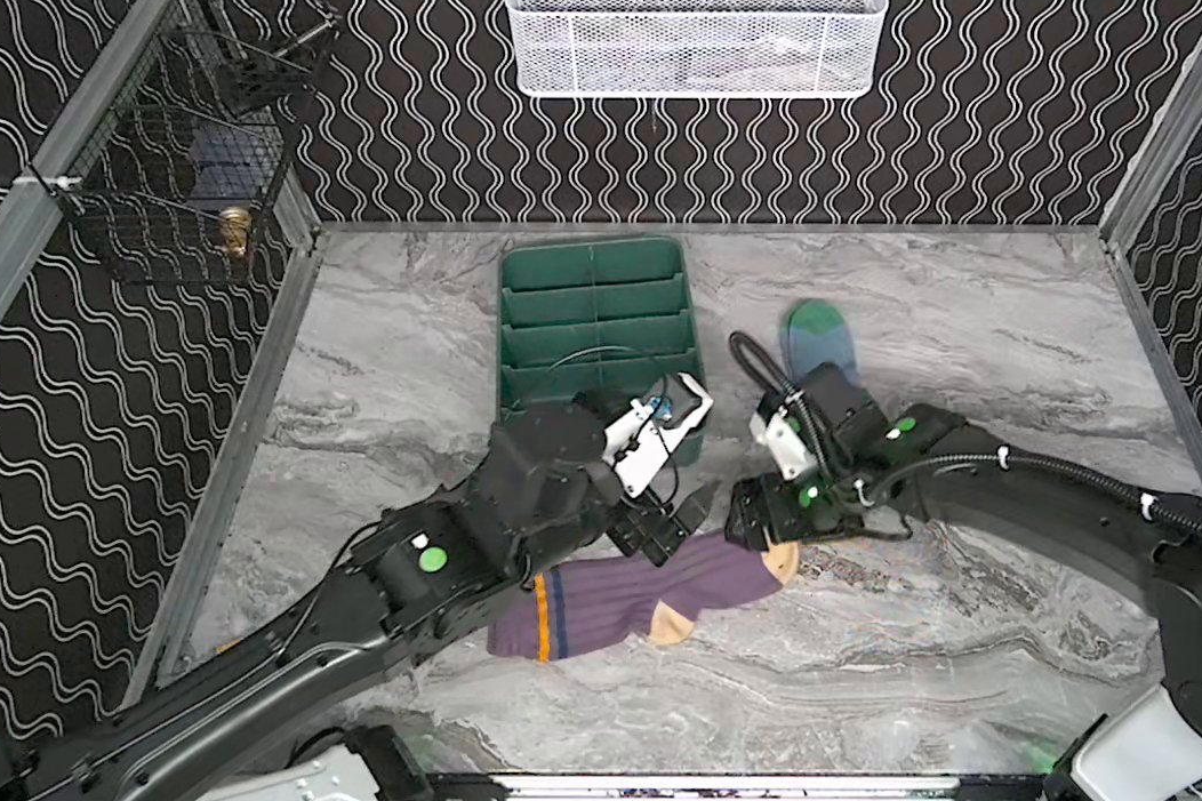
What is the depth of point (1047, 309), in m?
1.15
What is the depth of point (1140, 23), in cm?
101.5
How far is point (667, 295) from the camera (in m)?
1.07
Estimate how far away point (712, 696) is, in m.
0.84
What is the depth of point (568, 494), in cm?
53.4
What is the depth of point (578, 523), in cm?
59.2
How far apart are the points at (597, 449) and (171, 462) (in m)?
0.67
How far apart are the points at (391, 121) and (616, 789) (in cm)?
84.5
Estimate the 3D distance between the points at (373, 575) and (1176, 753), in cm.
52.4
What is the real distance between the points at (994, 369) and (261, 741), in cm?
90.8
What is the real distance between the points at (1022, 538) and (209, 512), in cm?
89.8
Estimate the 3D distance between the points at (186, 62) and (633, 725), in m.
0.89
